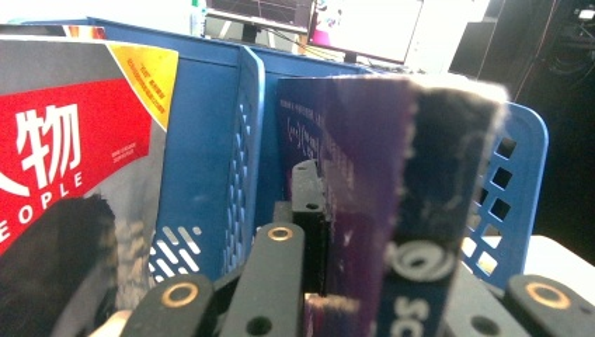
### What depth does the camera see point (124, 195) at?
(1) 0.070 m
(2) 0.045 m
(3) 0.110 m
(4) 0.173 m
4

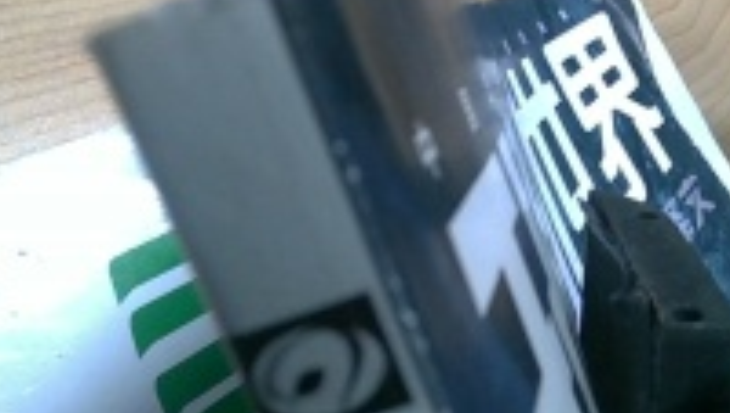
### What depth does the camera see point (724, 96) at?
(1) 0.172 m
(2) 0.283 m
2

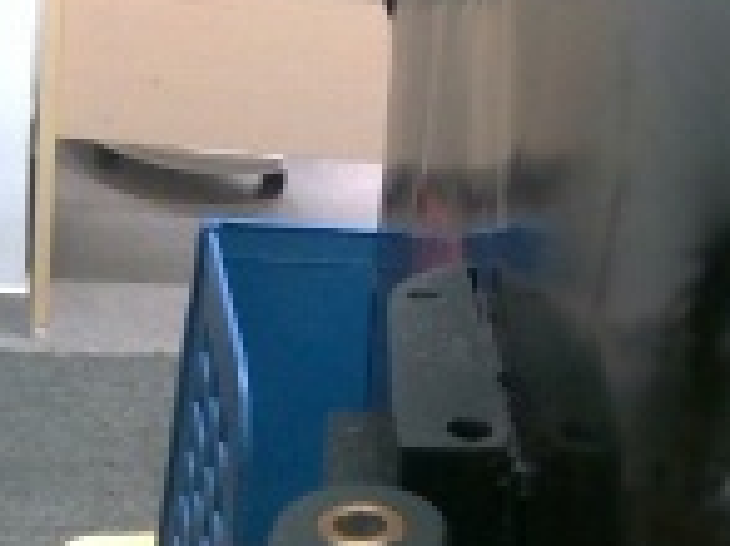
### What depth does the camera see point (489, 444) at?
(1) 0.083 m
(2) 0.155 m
1

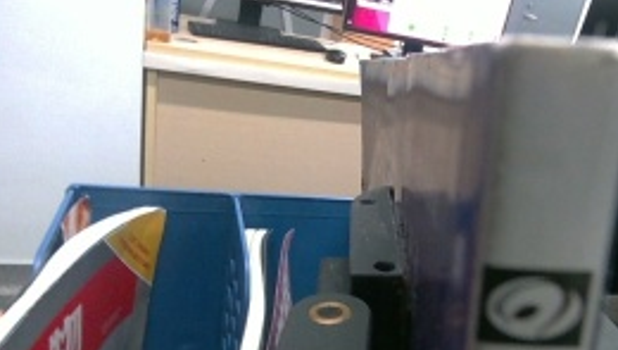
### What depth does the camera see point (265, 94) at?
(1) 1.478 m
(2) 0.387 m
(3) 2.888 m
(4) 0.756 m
1

